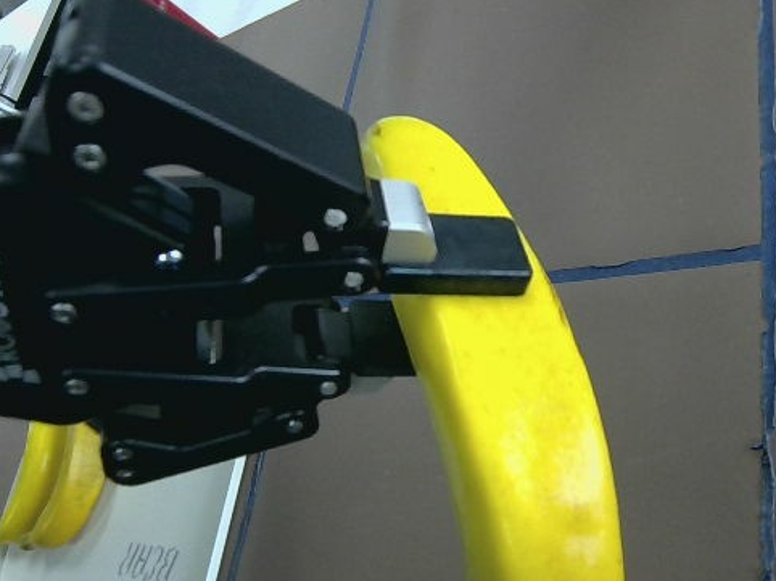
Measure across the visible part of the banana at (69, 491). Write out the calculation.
True span ≈ 4.3 cm
Edges: (54, 485), (95, 502)
Apparent span = √((95 − 54)² + (502 − 485)²) = 44 px
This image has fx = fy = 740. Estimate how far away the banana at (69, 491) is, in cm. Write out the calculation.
Depth = focal length × true span / apparent span = 740 × 4.3 / 44 = 72.3 cm
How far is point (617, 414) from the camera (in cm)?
43.8
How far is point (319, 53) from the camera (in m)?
0.804
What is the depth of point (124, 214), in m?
0.156
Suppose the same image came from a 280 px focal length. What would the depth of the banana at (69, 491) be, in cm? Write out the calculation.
Depth = focal length × true span / apparent span = 280 × 4.3 / 44 = 27.4 cm
